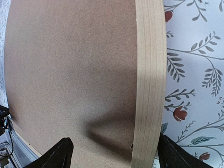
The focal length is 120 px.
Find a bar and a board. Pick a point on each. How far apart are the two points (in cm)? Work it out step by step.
Bar: at (148, 77), depth ~ 7.6 cm
Board: at (70, 70), depth ~ 11.3 cm
Difference in the image plane ~ 6.7 cm
Depth difference = 11.3 - 7.6 = 3.7 cm
Distance = sqrt(difference in the image plane**2 + depth difference**2) = sqrt(6.7**2 + 3.7**2) = 7.7 cm
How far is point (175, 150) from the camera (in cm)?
6.5
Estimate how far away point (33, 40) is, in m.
0.14
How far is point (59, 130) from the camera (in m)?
0.13
